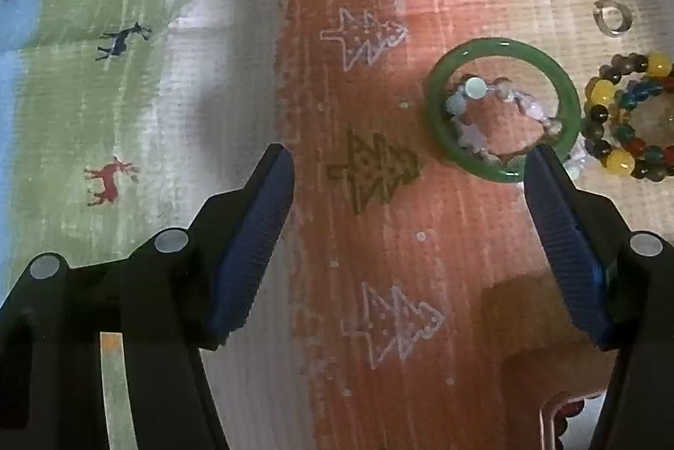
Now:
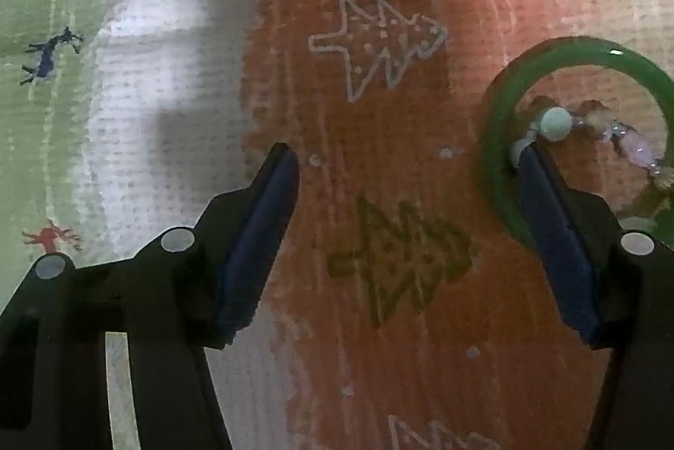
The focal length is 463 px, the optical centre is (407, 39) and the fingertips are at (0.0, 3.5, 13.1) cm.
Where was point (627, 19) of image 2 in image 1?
[529, 27]
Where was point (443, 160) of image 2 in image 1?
[402, 109]
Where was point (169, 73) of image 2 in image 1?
[224, 51]
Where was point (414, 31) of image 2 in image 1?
[386, 31]
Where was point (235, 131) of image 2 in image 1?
[270, 87]
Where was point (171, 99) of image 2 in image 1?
[225, 67]
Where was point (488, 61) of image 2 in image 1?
[433, 50]
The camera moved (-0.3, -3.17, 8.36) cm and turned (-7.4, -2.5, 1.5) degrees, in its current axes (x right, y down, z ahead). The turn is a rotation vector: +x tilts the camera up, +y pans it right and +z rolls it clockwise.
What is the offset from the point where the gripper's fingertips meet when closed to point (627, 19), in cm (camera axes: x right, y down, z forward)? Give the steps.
Match in image 1: (529, 27)
Lens distortion: too large to triangulate
Depth by eye ~ 14.4 cm
Right of the camera ~ 7.4 cm
Down from the camera ~ -0.7 cm
Offset = (right, down, depth) - fingertips = (7.4, -0.7, 14.4) - (0.0, 3.5, 13.1) = (7.4, -4.2, 1.3) cm
Would the fingertips close on that exact spot? no
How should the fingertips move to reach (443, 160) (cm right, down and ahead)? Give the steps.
Match in image 1: (402, 109)
Lens distortion: small
Without the rotation = (402, 109) rotated by (7.4, 2.5, -1.5) degrees = (423, 49)
Parallax in y = 49 - 160 = -111 px
Pixels from centre = 49 - 39 = 10 px
Depth = (focal length * move down - pixels from centre * move ahead) / parallax = (463 * (-3.17) - 10 * 8.36) / (-111) = (-1467.71 - 83.6) / (-111) = -1551.31 / (-111) = 14.0 cm
Right of the camera = (x - centre x) * depth / focal length = (443 - 407) * 14.0 / 463 = 1.1 cm
Down from the camera = (y - centre y) * depth / focal length = (160 - 39) * 14.0 / 463 = 3.7 cm
Offset = (right, down, depth) - fingertips = (1.1, 3.7, 14.0) - (0.0, 3.5, 13.1) = (1.1, 0.2, 0.9) cm
Would the fingertips close on that exact spot? maybe
